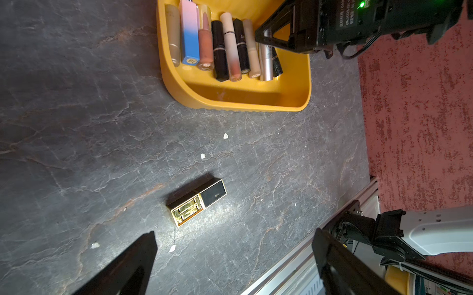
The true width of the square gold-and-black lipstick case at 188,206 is 26 mm.
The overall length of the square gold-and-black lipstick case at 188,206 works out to 73 mm.
